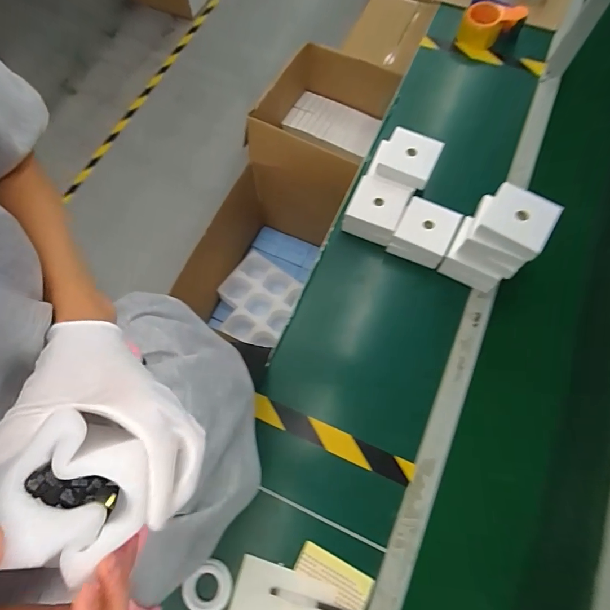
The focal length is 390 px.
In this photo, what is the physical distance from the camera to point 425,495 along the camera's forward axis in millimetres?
648

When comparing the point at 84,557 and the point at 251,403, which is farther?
the point at 251,403

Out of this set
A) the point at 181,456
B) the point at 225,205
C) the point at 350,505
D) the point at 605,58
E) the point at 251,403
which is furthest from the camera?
the point at 225,205

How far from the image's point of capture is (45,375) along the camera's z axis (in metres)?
0.25

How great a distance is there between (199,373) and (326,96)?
5.466 ft

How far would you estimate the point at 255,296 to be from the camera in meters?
1.38

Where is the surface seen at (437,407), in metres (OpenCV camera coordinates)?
(0.230, 0.179, 0.694)

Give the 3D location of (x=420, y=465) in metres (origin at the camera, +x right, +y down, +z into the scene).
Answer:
(0.192, 0.270, 0.661)

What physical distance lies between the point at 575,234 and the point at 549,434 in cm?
46.2

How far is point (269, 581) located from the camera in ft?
1.94

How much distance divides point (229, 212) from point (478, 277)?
1.02m

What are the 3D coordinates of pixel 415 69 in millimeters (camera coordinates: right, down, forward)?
(313, -671, 1159)

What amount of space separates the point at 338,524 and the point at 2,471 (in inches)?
21.29

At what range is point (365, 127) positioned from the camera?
5.605 ft

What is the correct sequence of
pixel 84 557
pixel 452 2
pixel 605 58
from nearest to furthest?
pixel 84 557
pixel 605 58
pixel 452 2

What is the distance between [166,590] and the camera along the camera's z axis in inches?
16.29

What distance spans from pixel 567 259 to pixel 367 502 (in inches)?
26.67

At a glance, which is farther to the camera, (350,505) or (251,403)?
(350,505)

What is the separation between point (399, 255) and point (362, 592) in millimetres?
583

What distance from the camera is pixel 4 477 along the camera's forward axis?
20.4cm

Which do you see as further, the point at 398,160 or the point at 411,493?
the point at 398,160

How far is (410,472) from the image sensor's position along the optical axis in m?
0.66

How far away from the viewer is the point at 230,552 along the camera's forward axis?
609 mm
